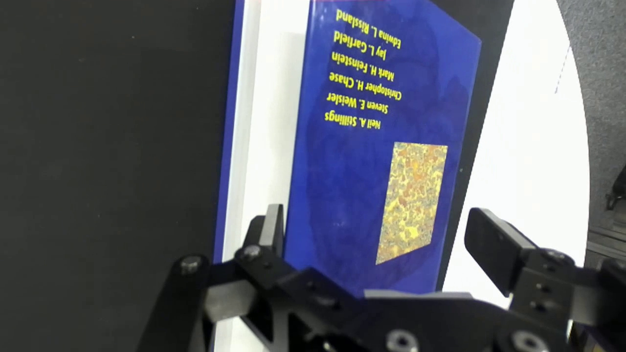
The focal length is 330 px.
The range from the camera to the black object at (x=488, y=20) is 29.6cm.
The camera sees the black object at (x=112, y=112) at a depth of 17.2cm.
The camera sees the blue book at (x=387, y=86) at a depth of 18.7cm.
